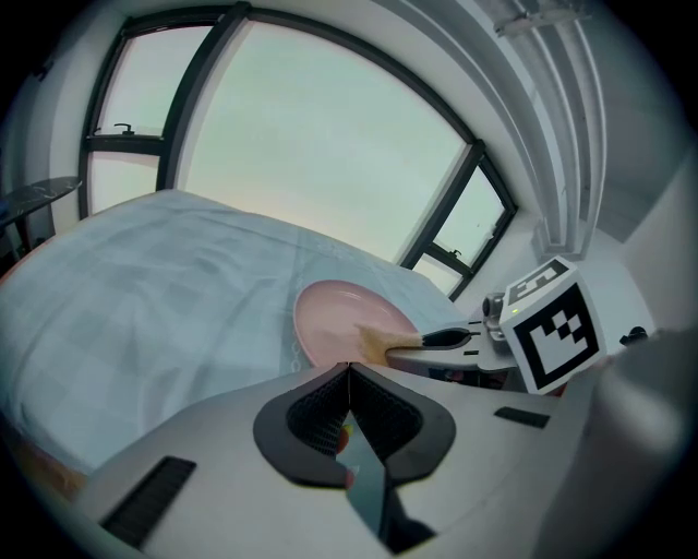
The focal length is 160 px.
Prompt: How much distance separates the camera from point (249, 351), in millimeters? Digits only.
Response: 168

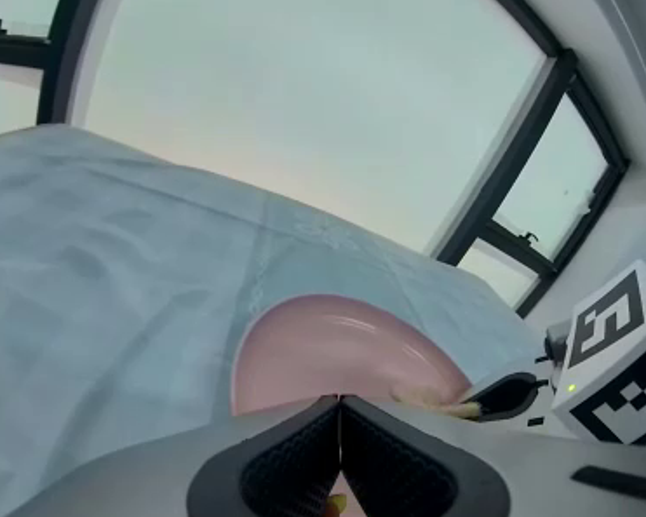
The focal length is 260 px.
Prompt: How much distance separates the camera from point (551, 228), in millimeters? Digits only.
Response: 1176

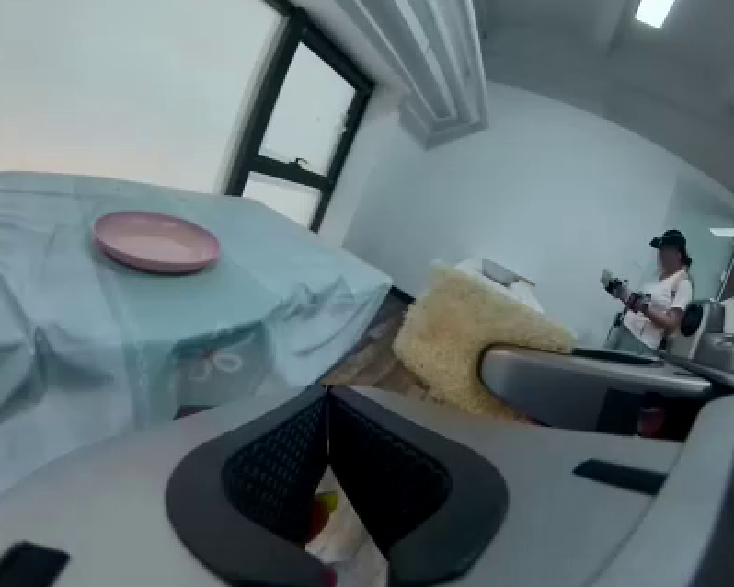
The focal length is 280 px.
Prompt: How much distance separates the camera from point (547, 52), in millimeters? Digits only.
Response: 1833

